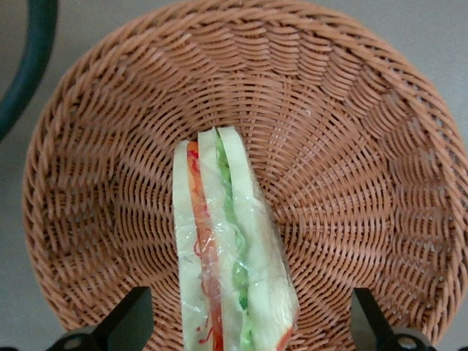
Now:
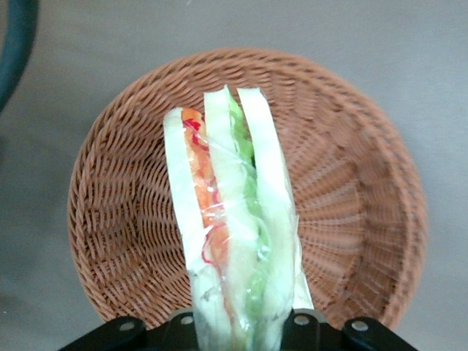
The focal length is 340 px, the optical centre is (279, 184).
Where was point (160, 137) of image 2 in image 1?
[150, 106]
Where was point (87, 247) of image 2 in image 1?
[46, 236]
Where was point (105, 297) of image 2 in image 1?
[67, 299]
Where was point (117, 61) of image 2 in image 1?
[100, 2]
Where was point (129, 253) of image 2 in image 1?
[102, 245]
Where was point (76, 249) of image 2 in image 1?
[32, 238]
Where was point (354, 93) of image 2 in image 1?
[411, 71]
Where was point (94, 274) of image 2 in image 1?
[53, 271]
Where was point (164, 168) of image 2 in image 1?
[153, 145]
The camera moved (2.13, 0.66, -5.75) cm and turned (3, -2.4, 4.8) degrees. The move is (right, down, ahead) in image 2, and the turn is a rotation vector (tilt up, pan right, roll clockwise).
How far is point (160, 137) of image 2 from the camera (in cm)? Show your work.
Same point in image 1: (150, 106)
Lens distortion: small
With the camera's turn undone = (150, 106) rotated by (-3, 2.4, -4.8) degrees = (162, 136)
Disparity in x = 162 - 160 = 2 px, too small to triangulate
Estimated depth ≈ 30.2 cm
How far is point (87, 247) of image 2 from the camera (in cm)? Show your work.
Same point in image 1: (46, 236)
Lens distortion: small
With the camera's turn undone = (46, 236) rotated by (-3, 2.4, -4.8) degrees = (70, 271)
Disparity in y = 271 - 247 = 24 px
Pixels from centre = 271 - 184 = 87 px
Depth = (focal length * move down - pixels from centre * move ahead) / disparity = (340 * 0.66 - 87 * (-5.75)) / 24 = (224.4 - (-500.25)) / 24 = 724.65 / 24 = 30.2 cm
